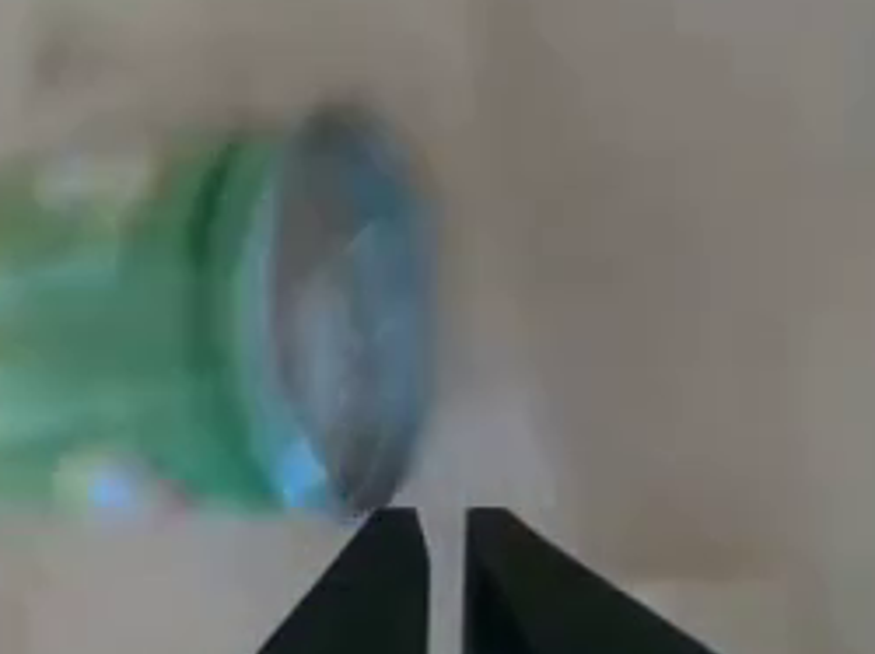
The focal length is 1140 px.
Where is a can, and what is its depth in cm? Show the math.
Pixel: (110, 330)
Edges: (103, 148), (103, 512)
Apparent span = 512 - 148 = 364 px
Actual span ≈ 5.8 cm
Depth = focal length · actual span / apparent span = 1140 · 5.8 / 364 = 18.2 cm
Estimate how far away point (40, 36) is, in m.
0.240
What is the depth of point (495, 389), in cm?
21.9
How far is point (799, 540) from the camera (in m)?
0.202
